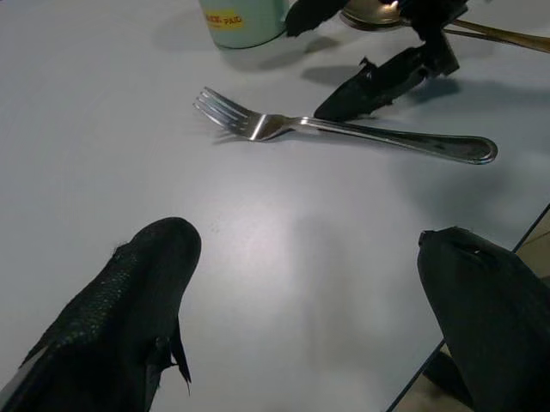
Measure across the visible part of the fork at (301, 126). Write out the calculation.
True span ≈ 20.3 cm
Edge pixels: (196, 108), (491, 161)
Span in the image = √((491 − 196)² + (161 − 108)²) = 300 px
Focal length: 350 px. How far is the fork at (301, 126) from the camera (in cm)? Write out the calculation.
Depth = focal length × true span / span in the image = 350 × 20.3 / 300 = 23.7 cm
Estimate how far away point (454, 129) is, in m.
0.215
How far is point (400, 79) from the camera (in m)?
0.218
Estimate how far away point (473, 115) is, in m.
0.218
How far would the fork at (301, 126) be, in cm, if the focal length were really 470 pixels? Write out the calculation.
Depth = focal length × true span / span in the image = 470 × 20.3 / 300 = 31.8 cm
